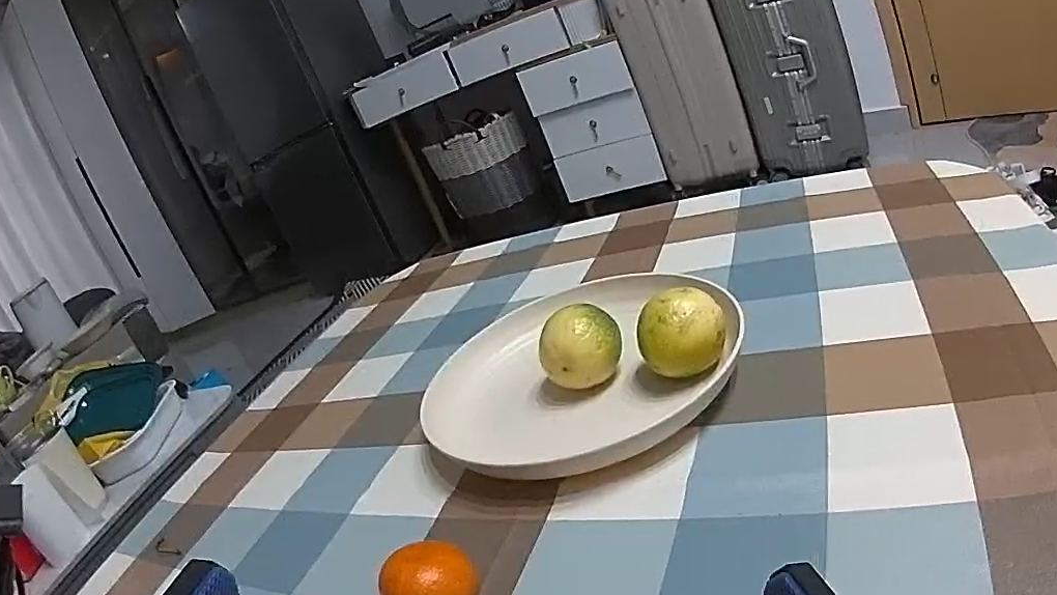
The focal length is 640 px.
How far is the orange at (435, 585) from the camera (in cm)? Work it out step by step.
Actual size ≈ 4.2 cm
Edge pixels: (378, 585), (478, 585)
Size in the image = 478 - 378 = 100 px
Distance from the camera = focal length * actual size / size in the image = 640 * 4.2 / 100 = 26.9 cm
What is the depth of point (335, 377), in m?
0.56
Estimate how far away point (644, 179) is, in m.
1.92
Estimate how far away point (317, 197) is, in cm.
236.8
